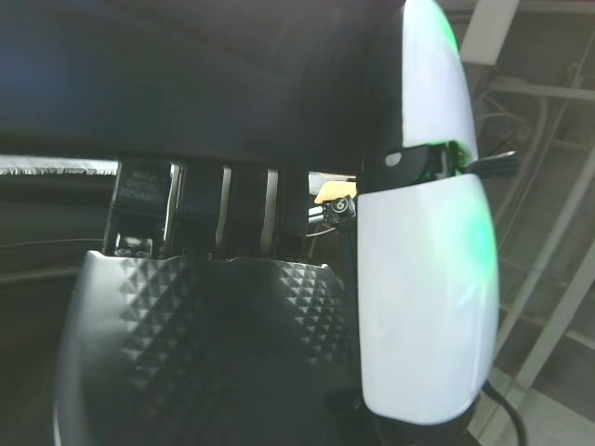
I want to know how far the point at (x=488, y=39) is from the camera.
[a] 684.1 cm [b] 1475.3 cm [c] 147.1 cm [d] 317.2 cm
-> c
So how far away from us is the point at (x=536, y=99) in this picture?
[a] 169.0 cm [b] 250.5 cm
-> a
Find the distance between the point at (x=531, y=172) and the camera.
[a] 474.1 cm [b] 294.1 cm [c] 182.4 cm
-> c
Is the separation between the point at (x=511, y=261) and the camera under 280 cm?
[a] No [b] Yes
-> b
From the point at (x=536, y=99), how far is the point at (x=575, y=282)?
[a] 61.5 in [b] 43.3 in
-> b
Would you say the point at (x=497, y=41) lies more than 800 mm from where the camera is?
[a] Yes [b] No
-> a
